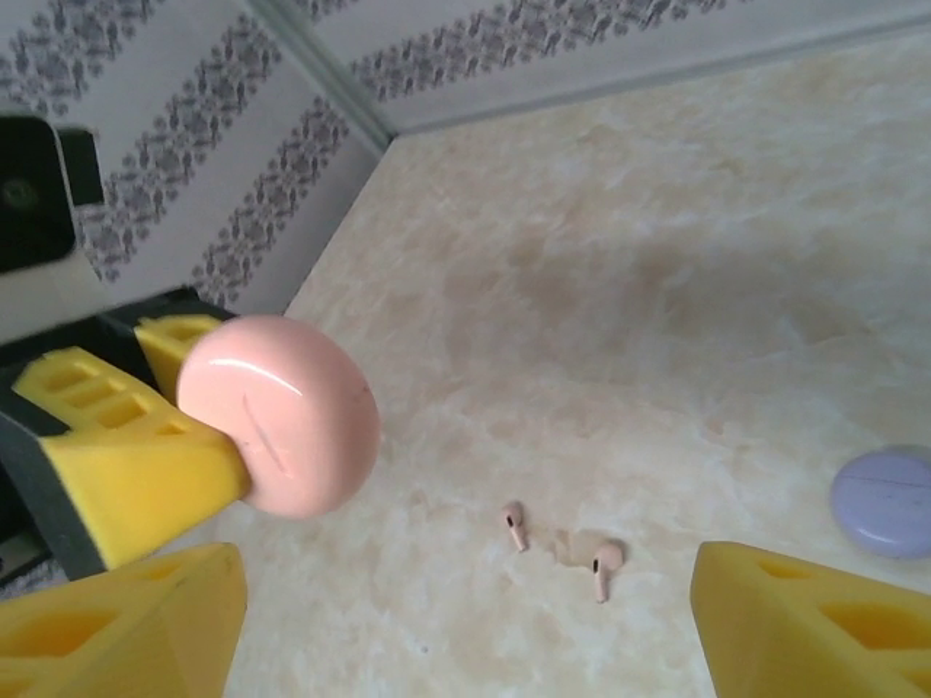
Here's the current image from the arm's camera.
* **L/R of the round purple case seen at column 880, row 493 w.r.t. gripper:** Right
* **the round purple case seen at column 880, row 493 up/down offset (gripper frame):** 10.0 cm down
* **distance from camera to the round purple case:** 26.3 cm
